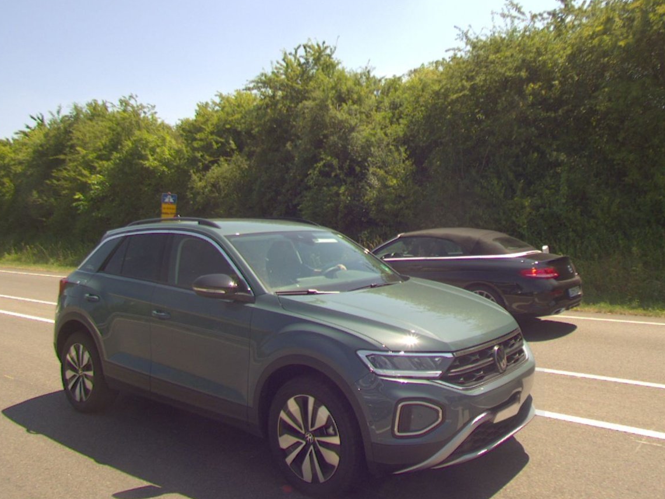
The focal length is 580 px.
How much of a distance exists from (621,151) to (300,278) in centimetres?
1191

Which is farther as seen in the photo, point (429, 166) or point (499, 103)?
point (429, 166)

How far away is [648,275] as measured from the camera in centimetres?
699

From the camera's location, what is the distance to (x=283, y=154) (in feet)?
67.3

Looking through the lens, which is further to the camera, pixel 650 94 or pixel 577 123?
pixel 577 123

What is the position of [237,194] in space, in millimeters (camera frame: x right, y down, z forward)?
(-3569, -2035, 22140)

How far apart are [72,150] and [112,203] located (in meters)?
9.55

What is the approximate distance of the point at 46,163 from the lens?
3534cm

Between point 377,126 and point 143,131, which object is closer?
point 377,126

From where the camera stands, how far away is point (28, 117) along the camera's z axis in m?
50.1

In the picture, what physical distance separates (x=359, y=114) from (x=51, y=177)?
80.5 ft

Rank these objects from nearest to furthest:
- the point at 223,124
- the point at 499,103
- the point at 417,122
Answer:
the point at 499,103 → the point at 417,122 → the point at 223,124

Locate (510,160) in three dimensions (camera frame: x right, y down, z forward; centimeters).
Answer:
(456, -221, 1454)

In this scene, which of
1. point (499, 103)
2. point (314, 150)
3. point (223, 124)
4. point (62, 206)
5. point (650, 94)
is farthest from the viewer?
point (62, 206)

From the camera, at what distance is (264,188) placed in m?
20.0

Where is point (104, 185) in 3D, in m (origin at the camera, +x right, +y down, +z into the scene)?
(-10.86, -3.01, 28.25)

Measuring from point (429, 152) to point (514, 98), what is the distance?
4170 millimetres

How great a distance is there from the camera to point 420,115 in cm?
1684

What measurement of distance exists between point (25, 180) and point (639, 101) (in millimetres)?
35370

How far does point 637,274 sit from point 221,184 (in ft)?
55.5

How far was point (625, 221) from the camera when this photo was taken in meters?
13.2

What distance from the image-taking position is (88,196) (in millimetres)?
28047

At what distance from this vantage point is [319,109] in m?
17.7
